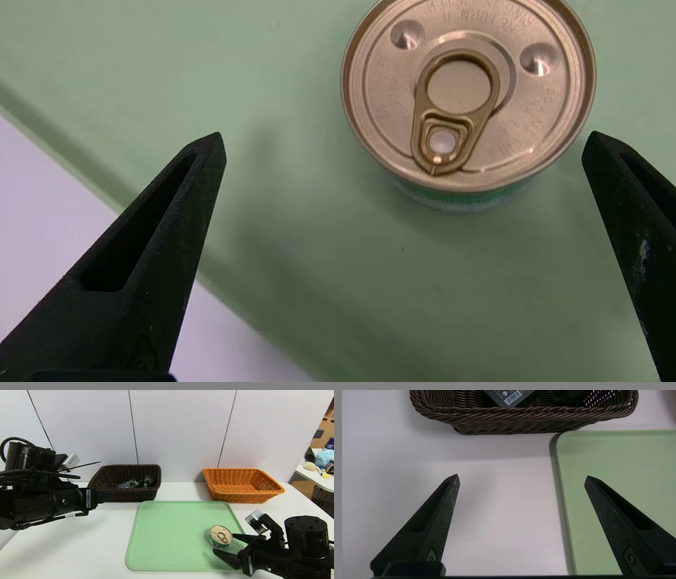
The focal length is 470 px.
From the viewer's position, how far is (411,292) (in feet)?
0.488

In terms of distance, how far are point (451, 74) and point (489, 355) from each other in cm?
8.3

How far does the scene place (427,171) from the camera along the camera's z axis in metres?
0.119

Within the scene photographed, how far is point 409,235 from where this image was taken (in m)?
0.153

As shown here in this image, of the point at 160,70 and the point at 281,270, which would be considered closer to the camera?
the point at 281,270

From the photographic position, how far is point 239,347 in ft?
0.518

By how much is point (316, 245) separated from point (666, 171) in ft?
0.371

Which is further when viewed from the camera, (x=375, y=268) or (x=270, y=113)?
(x=270, y=113)

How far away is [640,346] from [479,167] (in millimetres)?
72

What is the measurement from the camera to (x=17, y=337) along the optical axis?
6.7 cm

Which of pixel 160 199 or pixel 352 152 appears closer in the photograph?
pixel 160 199

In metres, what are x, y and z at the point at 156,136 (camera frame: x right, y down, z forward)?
(-0.070, -0.021, 0.183)

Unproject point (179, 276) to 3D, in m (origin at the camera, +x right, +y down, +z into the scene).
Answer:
(-0.030, 0.016, 0.093)

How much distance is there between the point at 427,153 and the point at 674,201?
5.5 centimetres

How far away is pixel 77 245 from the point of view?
180 millimetres

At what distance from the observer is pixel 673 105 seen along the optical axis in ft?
0.473

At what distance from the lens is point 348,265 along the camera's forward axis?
0.509 ft

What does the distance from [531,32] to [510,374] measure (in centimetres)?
9.7

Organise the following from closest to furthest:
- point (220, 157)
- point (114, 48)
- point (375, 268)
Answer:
point (220, 157) < point (375, 268) < point (114, 48)

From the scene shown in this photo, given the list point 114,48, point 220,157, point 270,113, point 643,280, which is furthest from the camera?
point 114,48

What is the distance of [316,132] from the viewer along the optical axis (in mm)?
169

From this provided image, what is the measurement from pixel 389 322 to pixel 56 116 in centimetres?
15.6

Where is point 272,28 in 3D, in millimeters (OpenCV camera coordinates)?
(-26, -64, 184)
